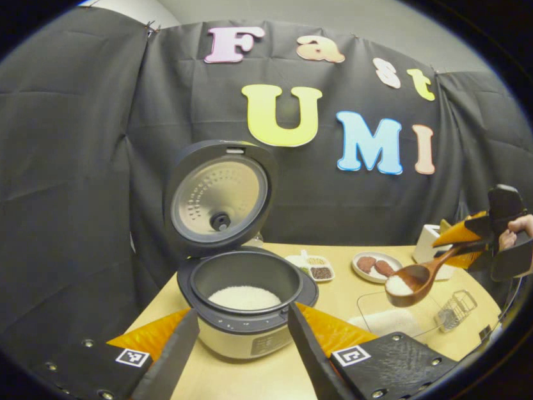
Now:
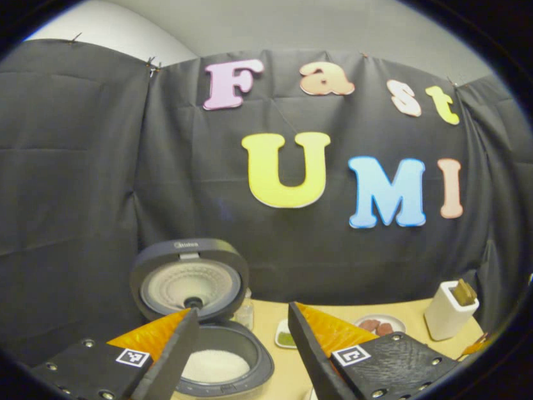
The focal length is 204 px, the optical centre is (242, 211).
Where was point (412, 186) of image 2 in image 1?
[390, 141]
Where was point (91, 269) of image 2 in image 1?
[81, 218]
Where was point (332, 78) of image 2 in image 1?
[325, 48]
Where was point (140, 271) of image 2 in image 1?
[182, 169]
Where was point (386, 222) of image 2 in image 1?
[369, 167]
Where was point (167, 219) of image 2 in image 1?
[161, 157]
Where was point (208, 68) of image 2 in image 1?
[211, 30]
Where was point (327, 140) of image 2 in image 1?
[320, 94]
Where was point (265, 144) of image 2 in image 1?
[264, 93]
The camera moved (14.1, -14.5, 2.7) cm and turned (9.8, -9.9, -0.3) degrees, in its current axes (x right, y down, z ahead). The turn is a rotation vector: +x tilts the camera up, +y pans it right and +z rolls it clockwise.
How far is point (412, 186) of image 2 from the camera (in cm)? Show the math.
Match in image 1: (390, 141)
Lens distortion: too large to triangulate
Depth ~ 66.3 cm
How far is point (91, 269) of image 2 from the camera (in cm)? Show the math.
Match in image 1: (81, 218)
Lens distortion: too large to triangulate
Depth ~ 65.8 cm
